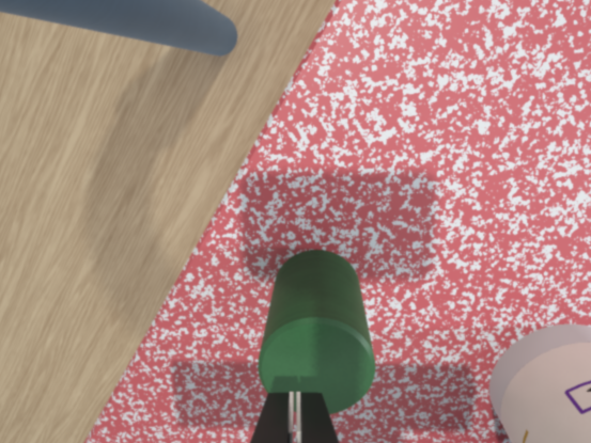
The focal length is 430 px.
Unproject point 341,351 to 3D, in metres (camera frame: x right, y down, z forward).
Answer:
(0.015, 0.043, 0.141)

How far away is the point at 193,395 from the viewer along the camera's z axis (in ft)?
0.738

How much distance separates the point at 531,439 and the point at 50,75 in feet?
3.943

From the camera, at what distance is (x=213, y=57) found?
1018 mm

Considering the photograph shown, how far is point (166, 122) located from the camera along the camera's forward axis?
1073mm

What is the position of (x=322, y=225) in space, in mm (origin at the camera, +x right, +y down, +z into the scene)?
(12, 2, 191)

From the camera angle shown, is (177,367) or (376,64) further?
(177,367)

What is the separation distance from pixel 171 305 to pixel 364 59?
14.2 cm

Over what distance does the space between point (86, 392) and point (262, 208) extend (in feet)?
4.722

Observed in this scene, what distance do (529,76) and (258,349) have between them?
0.171 metres

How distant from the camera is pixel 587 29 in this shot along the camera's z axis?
0.525 ft

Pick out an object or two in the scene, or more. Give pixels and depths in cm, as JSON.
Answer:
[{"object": "cylinder", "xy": [317, 332], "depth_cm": 13.9}]

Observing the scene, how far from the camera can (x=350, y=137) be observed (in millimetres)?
178

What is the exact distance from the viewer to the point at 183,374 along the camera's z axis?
0.724 feet

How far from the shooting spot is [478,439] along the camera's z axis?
225 mm

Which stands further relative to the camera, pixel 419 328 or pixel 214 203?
pixel 214 203

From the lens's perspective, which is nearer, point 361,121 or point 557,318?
point 361,121

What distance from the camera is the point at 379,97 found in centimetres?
17.2
